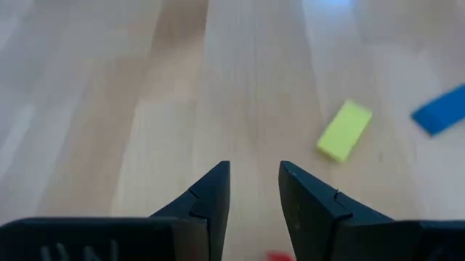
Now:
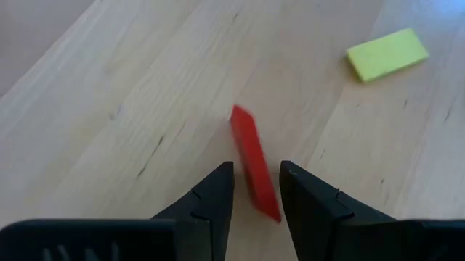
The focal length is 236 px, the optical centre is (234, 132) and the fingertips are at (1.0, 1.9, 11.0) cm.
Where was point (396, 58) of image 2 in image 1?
[353, 131]
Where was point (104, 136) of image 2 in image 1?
out of view
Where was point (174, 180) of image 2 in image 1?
out of view
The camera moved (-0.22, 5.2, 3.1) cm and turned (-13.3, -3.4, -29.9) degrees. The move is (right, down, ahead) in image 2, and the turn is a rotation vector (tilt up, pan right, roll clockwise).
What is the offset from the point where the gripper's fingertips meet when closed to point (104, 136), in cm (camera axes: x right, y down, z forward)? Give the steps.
Match in image 1: out of view, so can't triangulate
Estimated depth ~ 10.5 cm
Right of the camera = (x - centre x) * depth / focal length = (104 - 234) * 10.5 / 236 = -5.8 cm
Down from the camera = (y - centre y) * depth / focal length = (136 - 132) * 10.5 / 236 = 0.2 cm
Offset = (right, down, depth) - fingertips = (-5.8, 0.2, 10.5) - (1.0, 1.9, 11.0) = (-6.8, -1.7, -0.5) cm
Would the fingertips close on that exact spot? no
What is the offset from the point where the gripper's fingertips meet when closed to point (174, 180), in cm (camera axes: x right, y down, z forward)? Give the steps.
Match in image 1: out of view, so can't triangulate
Estimated depth ~ 10.3 cm
Right of the camera = (x - centre x) * depth / focal length = (174 - 234) * 10.3 / 236 = -2.6 cm
Down from the camera = (y - centre y) * depth / focal length = (180 - 132) * 10.3 / 236 = 2.1 cm
Offset = (right, down, depth) - fingertips = (-2.6, 2.1, 10.3) - (1.0, 1.9, 11.0) = (-3.6, 0.2, -0.7) cm
Would the fingertips close on that exact spot? maybe
